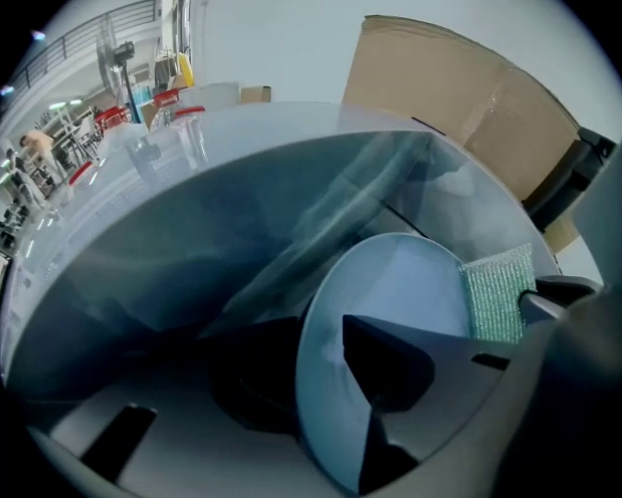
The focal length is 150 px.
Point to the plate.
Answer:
(395,282)

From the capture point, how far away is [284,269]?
8.2 centimetres

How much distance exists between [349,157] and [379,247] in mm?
114

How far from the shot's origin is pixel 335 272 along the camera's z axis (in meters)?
0.118

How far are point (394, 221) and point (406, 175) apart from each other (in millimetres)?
73

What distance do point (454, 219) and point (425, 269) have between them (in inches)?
3.45

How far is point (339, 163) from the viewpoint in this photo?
0.158ft

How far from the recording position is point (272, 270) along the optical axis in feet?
0.236

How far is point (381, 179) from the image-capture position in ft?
0.315

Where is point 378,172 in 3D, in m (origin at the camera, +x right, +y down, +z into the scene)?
(0.041, -0.047, 0.082)

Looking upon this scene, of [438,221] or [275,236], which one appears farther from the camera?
[438,221]

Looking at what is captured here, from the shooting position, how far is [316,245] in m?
0.092

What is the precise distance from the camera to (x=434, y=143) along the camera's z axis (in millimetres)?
124

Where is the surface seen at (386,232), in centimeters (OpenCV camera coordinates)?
(10.5, -2.3, 19.7)

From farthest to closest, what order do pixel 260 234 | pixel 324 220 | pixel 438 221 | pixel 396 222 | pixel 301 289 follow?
pixel 396 222 > pixel 438 221 > pixel 301 289 > pixel 324 220 > pixel 260 234

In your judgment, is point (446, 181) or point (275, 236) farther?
point (446, 181)

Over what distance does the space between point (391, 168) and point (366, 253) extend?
79mm

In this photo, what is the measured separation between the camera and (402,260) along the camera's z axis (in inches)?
5.88
